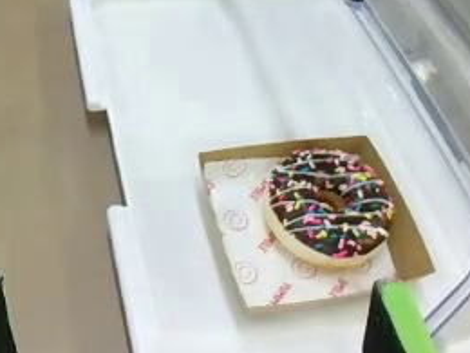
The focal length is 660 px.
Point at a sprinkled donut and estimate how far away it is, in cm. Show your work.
Pixel: (328, 212)
Edge pixels: (283, 161), (373, 251)
Span in the image = √((373 - 283)² + (251 - 161)²) = 127 px
True span ≈ 9.0 cm
Distance from the camera = focal length × true span / span in the image = 660 × 9.0 / 127 = 46.8 cm
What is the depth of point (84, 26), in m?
0.580
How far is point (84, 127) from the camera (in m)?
0.532
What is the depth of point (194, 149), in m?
0.515
